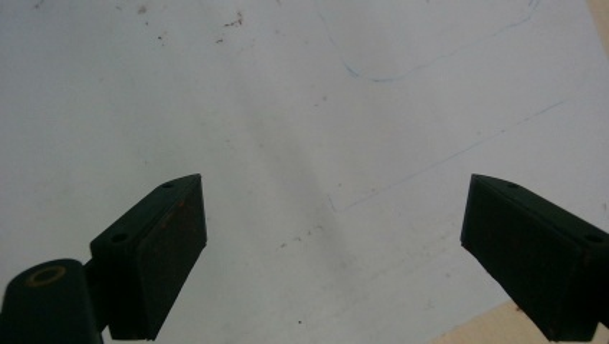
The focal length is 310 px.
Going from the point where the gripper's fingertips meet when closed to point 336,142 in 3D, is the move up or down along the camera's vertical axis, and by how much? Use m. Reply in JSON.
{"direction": "up", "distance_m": 0.028}

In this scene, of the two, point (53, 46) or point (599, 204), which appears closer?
point (53, 46)

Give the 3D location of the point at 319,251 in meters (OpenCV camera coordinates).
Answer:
(0.012, 0.059, 0.231)

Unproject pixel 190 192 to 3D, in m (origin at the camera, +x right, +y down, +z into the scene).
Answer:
(-0.030, 0.006, 0.084)

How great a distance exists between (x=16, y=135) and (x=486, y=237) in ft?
0.92

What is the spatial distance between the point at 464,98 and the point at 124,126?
0.25 metres

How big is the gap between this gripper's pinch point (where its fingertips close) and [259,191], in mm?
122

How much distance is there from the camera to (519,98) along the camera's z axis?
0.805 feet

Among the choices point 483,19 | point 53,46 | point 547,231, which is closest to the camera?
point 547,231

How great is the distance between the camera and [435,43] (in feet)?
0.78

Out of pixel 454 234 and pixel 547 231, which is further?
pixel 454 234

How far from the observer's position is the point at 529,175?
0.808 ft

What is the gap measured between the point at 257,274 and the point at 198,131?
112 millimetres

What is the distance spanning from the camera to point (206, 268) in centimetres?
22.4

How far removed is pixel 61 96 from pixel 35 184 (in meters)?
0.06

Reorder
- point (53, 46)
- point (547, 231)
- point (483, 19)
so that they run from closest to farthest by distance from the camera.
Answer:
point (547, 231), point (53, 46), point (483, 19)

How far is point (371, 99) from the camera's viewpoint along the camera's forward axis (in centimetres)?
23.4

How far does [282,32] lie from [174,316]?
0.22 metres

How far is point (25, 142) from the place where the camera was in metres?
0.21

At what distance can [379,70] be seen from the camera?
23.5 centimetres

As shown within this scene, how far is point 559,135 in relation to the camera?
0.25 m

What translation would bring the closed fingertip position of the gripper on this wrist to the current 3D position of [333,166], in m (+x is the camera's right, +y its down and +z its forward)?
(0.013, -0.010, 0.119)

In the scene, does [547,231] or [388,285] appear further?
[388,285]

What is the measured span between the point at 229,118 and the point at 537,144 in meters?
0.24

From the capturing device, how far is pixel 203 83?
22.3cm

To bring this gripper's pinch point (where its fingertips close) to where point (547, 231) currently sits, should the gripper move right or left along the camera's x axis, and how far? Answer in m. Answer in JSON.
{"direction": "right", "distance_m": 0.045}

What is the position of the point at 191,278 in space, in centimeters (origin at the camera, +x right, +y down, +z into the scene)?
(-8.0, 7.7, 22.3)
